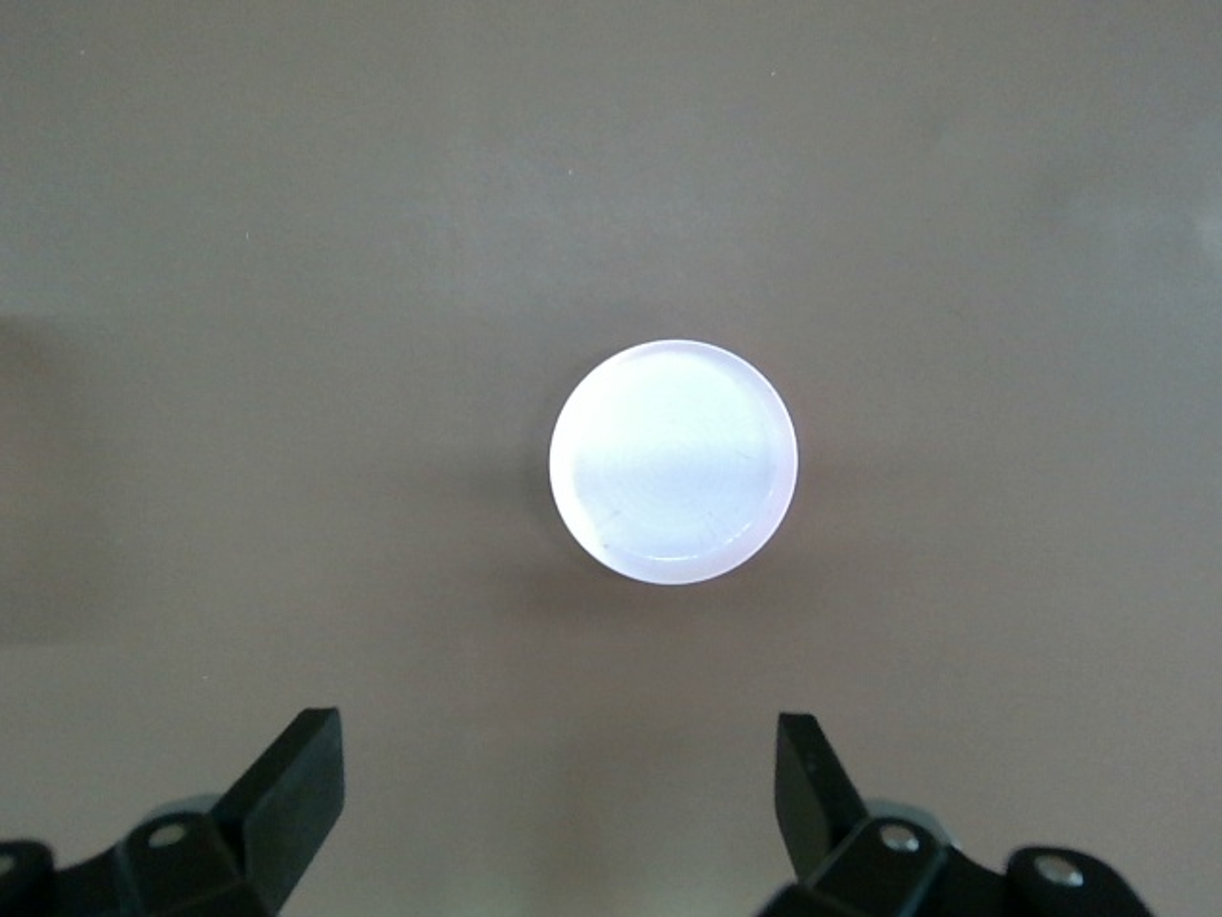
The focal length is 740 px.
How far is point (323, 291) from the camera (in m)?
0.546
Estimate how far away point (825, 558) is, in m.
0.583
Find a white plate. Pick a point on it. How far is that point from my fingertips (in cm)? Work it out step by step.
Where the fingertips would meet: pixel (567, 730), depth ~ 16.4 cm
White plate: pixel (673, 440), depth ~ 56.3 cm
Forward = object depth - fingertip depth = 56.3 - 16.4 = 39.9 cm
Right of the fingertips ~ 5.4 cm
Down from the fingertips ~ -7.6 cm
Straight-line distance = sqrt(forward**2 + right**2 + down**2) = sqrt(39.9**2 + 5.4**2 + (-7.6)**2) = 41.0 cm
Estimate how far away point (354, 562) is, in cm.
58.1
